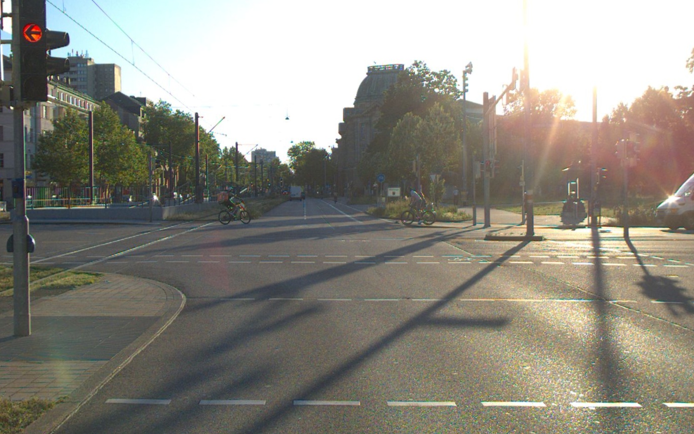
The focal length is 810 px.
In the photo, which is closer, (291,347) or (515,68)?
(291,347)

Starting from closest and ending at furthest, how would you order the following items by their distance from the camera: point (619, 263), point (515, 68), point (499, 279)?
point (499, 279)
point (619, 263)
point (515, 68)

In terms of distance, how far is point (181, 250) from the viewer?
846 inches

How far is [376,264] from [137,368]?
1084 cm

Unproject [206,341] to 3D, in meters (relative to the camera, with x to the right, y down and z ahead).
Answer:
(-1.45, 1.22, 8.37)

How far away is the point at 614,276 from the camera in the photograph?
50.5ft

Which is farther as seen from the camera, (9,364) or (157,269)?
(157,269)

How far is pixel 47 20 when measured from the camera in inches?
327

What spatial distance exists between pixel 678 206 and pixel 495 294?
2562cm

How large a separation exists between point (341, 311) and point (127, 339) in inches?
122

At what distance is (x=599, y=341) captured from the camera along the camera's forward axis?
28.4 ft

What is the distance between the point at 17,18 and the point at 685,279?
12422 millimetres

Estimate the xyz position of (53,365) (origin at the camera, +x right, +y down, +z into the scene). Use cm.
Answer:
(-258, 124, 710)

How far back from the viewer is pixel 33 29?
828 cm

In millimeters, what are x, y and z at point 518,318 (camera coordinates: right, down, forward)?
(2136, 1201, 10136)

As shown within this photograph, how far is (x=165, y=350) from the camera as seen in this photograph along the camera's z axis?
7.95 metres

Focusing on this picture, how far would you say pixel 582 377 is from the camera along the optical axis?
22.4 feet

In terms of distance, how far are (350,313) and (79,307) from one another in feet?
11.9

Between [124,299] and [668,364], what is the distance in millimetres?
7373

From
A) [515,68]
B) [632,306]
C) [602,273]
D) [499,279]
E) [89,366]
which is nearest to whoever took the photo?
[89,366]

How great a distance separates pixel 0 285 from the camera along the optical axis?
13.9 m

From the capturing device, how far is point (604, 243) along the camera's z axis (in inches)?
962
